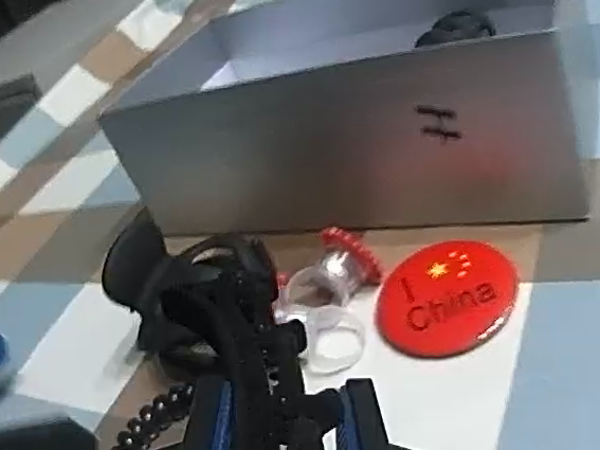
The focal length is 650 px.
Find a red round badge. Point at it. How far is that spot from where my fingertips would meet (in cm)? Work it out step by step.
Where the fingertips would meet: pixel (293, 409), depth ≈ 12.9 cm
Red round badge: pixel (443, 298), depth ≈ 18.2 cm
Forward = object depth − fingertip depth = 18.2 − 12.9 = 5.3 cm
Right of the fingertips ≈ 4.3 cm
Down from the fingertips ≈ -1.7 cm
Straight-line distance = √(forward² + right² + down²) = √(5.3² + 4.3² + (-1.7)²) = 7.0 cm
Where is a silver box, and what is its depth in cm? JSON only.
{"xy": [303, 111], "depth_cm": 21.1}
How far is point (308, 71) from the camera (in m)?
0.20
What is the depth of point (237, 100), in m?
0.22
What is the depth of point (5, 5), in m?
2.49
